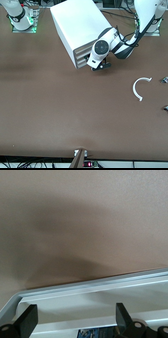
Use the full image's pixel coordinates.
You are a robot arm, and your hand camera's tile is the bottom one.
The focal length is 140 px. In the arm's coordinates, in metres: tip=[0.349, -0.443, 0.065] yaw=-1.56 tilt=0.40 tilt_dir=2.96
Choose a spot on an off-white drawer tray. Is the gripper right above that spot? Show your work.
Off-white drawer tray: at (113, 290)
Where the gripper would land: (83, 272)
Offset right in the image ≈ 0.048 m
Offset up in the image ≈ -0.013 m
Image right, in the arm's axes = (cos(yaw), sin(yaw)) = (cos(-1.56), sin(-1.56)) = (0.011, -1.000)
Image up, in the arm's axes = (-sin(yaw), cos(yaw)) = (1.000, 0.011)
Move = offset right × image right + offset up × image up = 0.048 × (0.011, -1.000) + (-0.013) × (1.000, 0.011) = (-0.012, -0.048) m
New position = tip + move = (0.349, -0.443) + (-0.012, -0.048) = (0.337, -0.491) m
Length of the move = √((-0.012)² + (-0.048)²) = 0.049 m
Lined up (within 0.02 m)? 0.049 ≥ 0.02, so no
